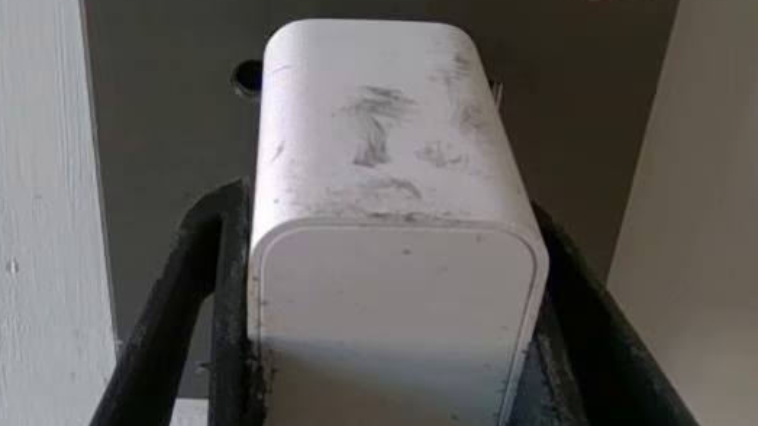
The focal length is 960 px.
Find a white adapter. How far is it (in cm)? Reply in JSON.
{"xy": [396, 305], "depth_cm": 9.9}
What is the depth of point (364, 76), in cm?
11.8
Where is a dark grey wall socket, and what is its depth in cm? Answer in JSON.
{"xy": [606, 87], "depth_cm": 15.0}
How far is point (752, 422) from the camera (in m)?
0.199
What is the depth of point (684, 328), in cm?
18.7
